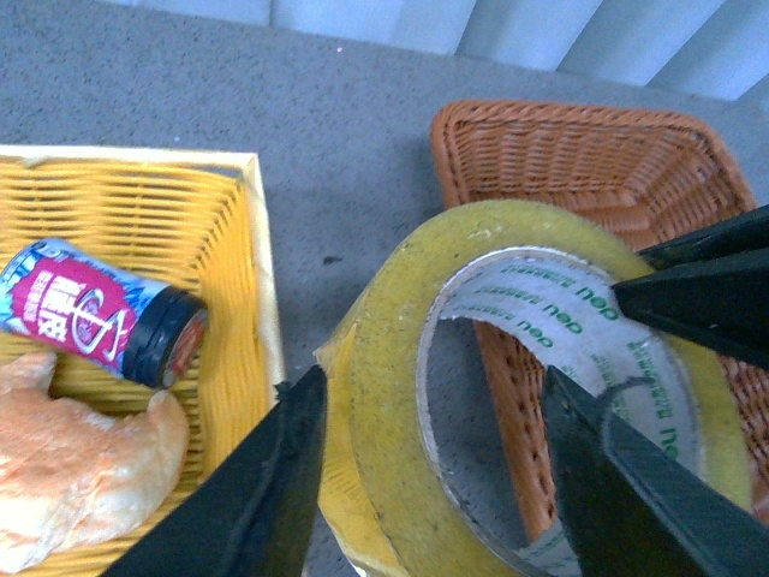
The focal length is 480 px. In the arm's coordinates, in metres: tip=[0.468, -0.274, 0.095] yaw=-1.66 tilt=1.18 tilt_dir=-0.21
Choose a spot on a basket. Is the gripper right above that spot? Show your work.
Basket: pixel (174, 216)
Spot straight below the gripper: (427, 388)
Gap right in the picture ≈ -0.090 m
Gap up in the picture ≈ 0.140 m
Picture right, in the arm's axes = (cos(yaw), sin(yaw)) = (cos(-1.66), sin(-1.66)) = (-0.089, -0.996)
Picture up, in the arm's axes = (-sin(yaw), cos(yaw)) = (0.996, -0.089)
Move = gap right × picture right + gap up × picture up = -0.090 × (-0.089, -0.996) + 0.140 × (0.996, -0.089) = (0.147, 0.077) m
New position = tip + move = (0.468, -0.274) + (0.147, 0.077) = (0.615, -0.197) m
Length of the move = √(0.147² + 0.077²) = 0.166 m
Lined up (within 0.02 m)? 0.166 ≥ 0.02, so no
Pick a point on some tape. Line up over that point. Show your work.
Tape: pixel (522, 267)
Spot straight below the gripper: (427, 388)
Gap right in the picture ≈ 0.033 m
Gap up in the picture ≈ 0.044 m
Picture right, in the arm's axes = (cos(yaw), sin(yaw)) = (cos(-1.66), sin(-1.66)) = (-0.089, -0.996)
Picture up, in the arm's axes = (-sin(yaw), cos(yaw)) = (0.996, -0.089)
Move = gap right × picture right + gap up × picture up = 0.033 × (-0.089, -0.996) + 0.044 × (0.996, -0.089) = (0.041, -0.037) m
New position = tip + move = (0.468, -0.274) + (0.041, -0.037) = (0.509, -0.311) m
Length of the move = √(0.041² + (-0.037)²) = 0.055 m
Lined up before moving (within 0.02 m)? 0.055 ≥ 0.02, so no
